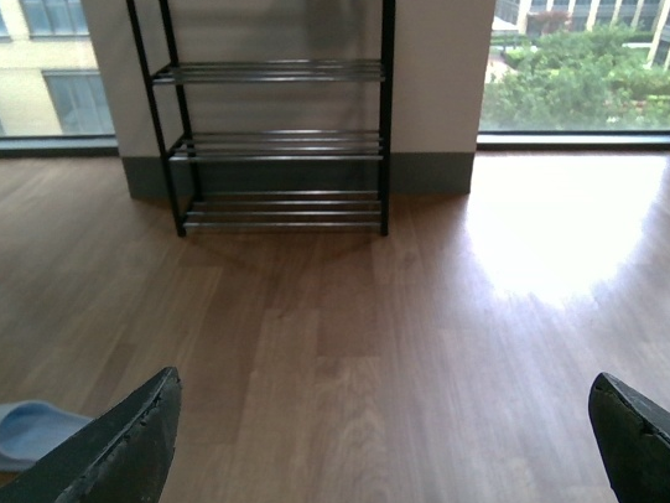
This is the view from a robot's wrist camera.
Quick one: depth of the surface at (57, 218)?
Depth: 133.3 cm.
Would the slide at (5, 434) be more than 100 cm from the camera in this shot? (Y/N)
N.
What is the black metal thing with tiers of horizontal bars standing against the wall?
A rack
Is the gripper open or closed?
Open
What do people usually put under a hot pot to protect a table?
A trivet
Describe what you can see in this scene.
A black metal rack with empty tiers stands against a pale wall section between two windows, on a brown wood-look floor. Greenery and buildings are visible outside, and bright light reflects off the floor on the right. A pale blue item is partly visible at the lower left, near one of the two dark gripper fingers.
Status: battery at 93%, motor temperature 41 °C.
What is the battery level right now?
The battery is at 93%.
